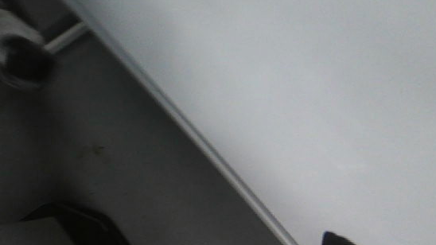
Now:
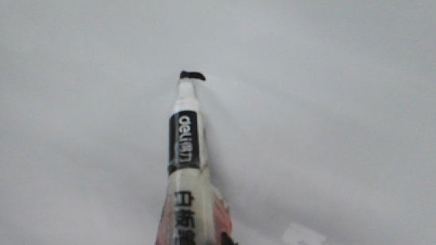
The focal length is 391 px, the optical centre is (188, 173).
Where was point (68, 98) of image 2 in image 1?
out of view
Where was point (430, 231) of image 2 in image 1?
out of view
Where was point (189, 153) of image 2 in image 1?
out of view
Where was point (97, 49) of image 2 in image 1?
out of view
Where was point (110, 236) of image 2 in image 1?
[256, 28]
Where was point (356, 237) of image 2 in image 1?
[432, 41]
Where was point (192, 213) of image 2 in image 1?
out of view
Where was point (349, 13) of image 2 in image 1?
out of view
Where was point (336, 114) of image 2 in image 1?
out of view
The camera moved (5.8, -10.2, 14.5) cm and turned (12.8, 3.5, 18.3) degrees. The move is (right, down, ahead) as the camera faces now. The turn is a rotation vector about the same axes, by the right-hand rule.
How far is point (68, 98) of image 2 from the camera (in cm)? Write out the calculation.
Same point in image 1: out of view, so can't triangulate
Depth ~ 22.0 cm
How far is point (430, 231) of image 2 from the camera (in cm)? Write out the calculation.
Same point in image 1: out of view, so can't triangulate
Depth ~ 14.7 cm
